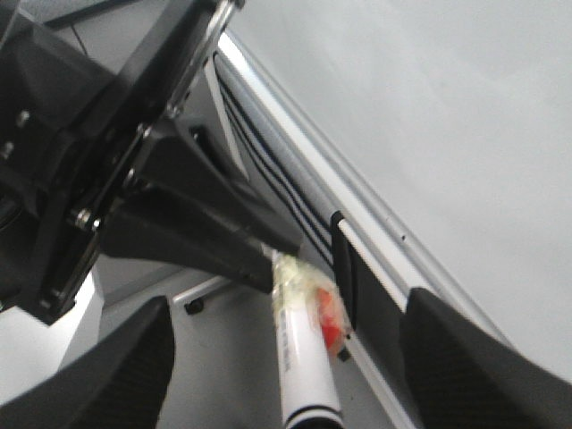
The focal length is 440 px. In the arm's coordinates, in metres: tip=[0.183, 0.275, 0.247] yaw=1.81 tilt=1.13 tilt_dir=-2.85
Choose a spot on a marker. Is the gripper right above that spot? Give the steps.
Marker: at (303, 357)
Where the gripper would land: (295, 336)
Error right in the picture ≈ 0.002 m
Error up in the picture ≈ -0.008 m
Picture right, in the arm's axes = (cos(yaw), sin(yaw)) = (cos(1.81), sin(1.81)) = (-0.237, 0.972)
Picture up, in the arm's axes = (-sin(yaw), cos(yaw)) = (-0.972, -0.237)
Move = error right × picture right + error up × picture up = 0.002 × (-0.237, 0.972) + (-0.008) × (-0.972, -0.237) = (0.007, 0.004) m
Goal = tip + move = (0.183, 0.275) + (0.007, 0.004) = (0.190, 0.279) m
Distance to move = √(0.007² + 0.004²) = 0.008 m
Lined up (within 0.02 m)? 0.008 < 0.02, so yes
